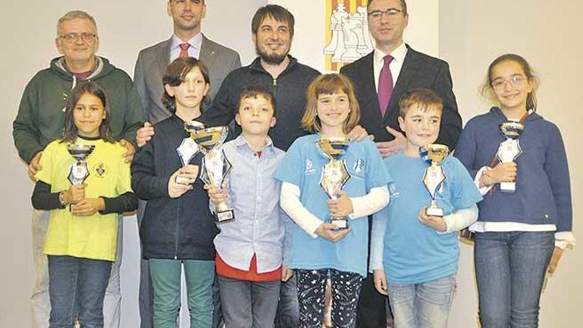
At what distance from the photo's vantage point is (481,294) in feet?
10.9

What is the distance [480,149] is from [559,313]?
214 centimetres

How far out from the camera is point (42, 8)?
4.85 m

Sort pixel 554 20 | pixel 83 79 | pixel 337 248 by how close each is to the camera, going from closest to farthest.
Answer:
1. pixel 337 248
2. pixel 83 79
3. pixel 554 20

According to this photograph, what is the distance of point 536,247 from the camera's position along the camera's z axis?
3.22 meters

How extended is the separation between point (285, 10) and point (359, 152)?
115 cm

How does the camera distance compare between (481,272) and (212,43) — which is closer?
(481,272)

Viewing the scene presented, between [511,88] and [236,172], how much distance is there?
61.7 inches

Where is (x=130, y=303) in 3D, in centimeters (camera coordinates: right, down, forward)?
(-130, 113, 495)

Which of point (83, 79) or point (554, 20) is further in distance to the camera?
point (554, 20)

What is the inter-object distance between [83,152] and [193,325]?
1.10m

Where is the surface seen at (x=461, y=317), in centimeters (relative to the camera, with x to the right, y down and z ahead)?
(139, 125, 500)

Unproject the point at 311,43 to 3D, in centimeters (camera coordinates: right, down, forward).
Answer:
(15, -90, 455)

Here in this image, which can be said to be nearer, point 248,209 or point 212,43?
point 248,209

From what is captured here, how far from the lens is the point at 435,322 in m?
3.04

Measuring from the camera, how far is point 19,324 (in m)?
4.85

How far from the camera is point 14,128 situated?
389 centimetres

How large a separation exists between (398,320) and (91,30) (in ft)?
8.55

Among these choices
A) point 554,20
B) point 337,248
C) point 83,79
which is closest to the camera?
point 337,248

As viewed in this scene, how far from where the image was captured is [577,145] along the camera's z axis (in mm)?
4746

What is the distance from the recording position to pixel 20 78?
15.9 feet

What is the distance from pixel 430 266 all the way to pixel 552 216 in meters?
0.77

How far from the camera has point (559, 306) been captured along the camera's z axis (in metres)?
4.79
